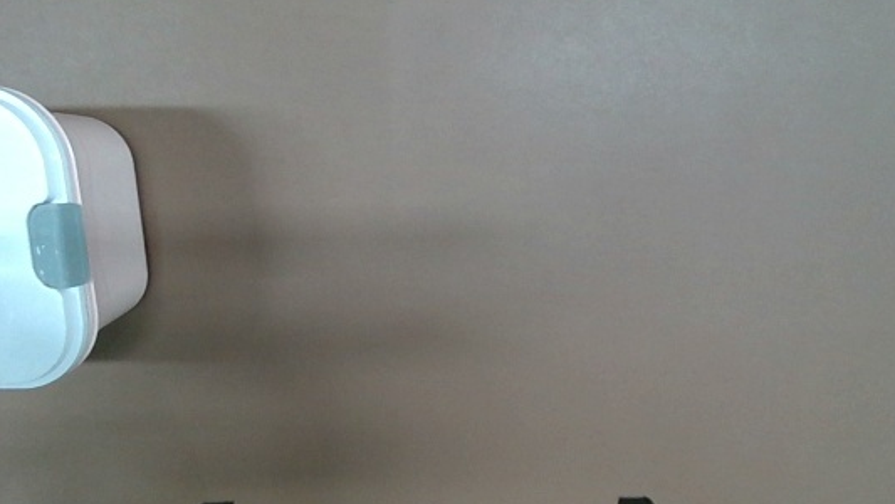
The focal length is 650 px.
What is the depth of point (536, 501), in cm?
69.3
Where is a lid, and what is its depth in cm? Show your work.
Position in the image: (14, 313)
Endpoints: (13, 93), (13, 387)
Apparent size = 387 − 93 = 294 px
True size ≈ 23.4 cm
Depth = focal length × true size ÷ apparent size = 650 × 23.4 ÷ 294 = 51.7 cm
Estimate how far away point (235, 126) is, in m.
0.624
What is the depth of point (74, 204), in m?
0.495
